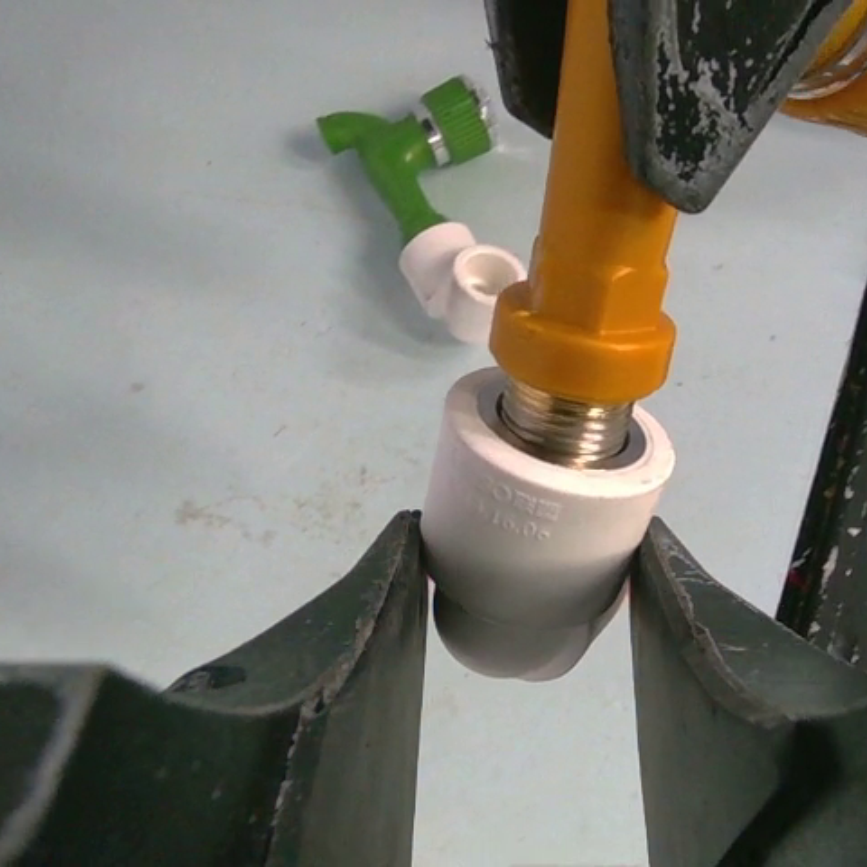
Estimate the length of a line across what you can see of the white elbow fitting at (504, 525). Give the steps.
Actual size ≈ 3.3 cm
Edges: (425, 503), (628, 560)
Size in the image = √((628 - 425)² + (560 - 503)²) = 211 px
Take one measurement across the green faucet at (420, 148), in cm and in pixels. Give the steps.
Actual size ≈ 6.7 cm
Edges: (368, 177), (487, 112)
Size in the image = √((487 - 368)² + (177 - 112)²) = 136 px
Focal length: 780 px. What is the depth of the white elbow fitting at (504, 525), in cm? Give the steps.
Distance = focal length × actual size / size in the image = 780 × 3.3 / 211 = 12.2 cm
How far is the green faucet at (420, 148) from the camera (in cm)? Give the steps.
Distance = focal length × actual size / size in the image = 780 × 6.7 / 136 = 38.4 cm
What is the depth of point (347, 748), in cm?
7.1
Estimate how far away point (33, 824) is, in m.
0.033
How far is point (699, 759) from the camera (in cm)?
7.6
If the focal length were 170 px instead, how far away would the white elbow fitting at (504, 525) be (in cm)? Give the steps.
Distance = focal length × actual size / size in the image = 170 × 3.3 / 211 = 2.7 cm
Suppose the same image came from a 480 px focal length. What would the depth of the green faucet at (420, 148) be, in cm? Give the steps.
Distance = focal length × actual size / size in the image = 480 × 6.7 / 136 = 23.6 cm
